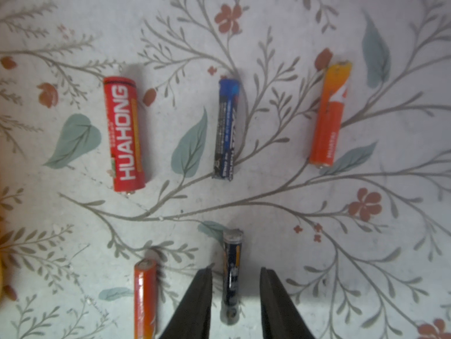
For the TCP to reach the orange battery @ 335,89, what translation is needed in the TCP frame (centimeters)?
right by 4.2 centimeters, up by 8.0 centimeters, forward by 2.7 centimeters
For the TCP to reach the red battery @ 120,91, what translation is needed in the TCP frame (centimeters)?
left by 5.1 centimeters, up by 7.9 centimeters, forward by 2.7 centimeters
